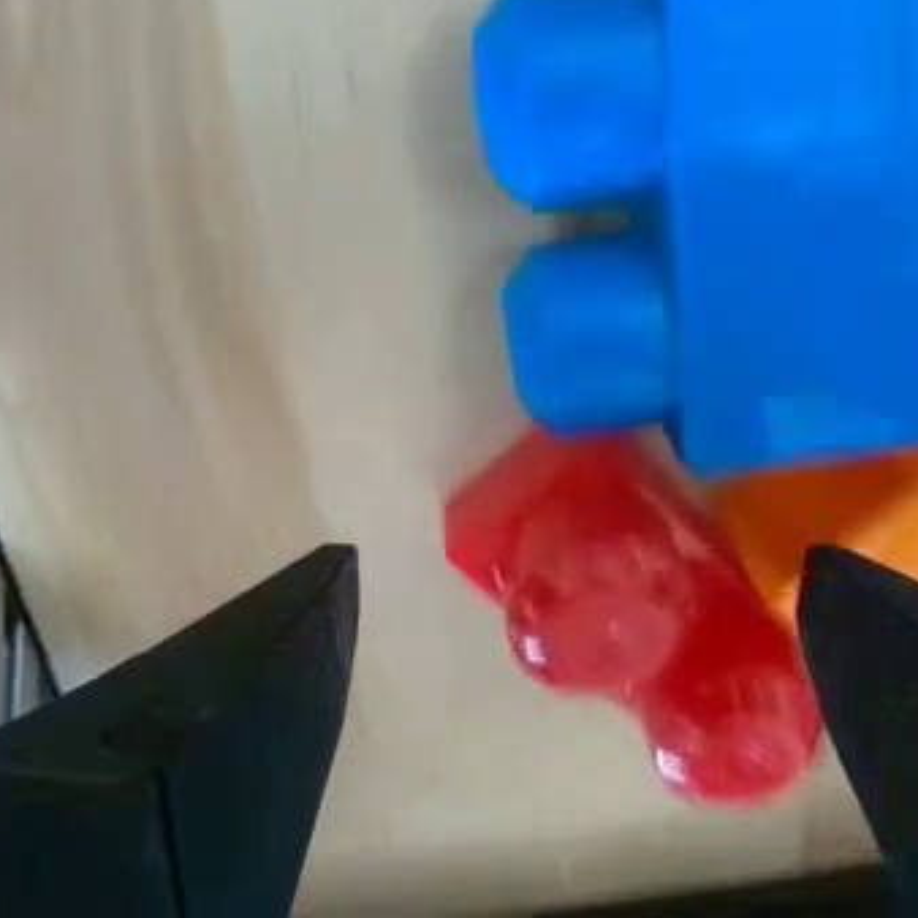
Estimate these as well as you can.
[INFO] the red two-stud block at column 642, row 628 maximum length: 0.06 meters.
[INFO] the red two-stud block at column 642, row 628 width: 0.03 meters.
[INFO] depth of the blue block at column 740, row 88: 0.10 meters.
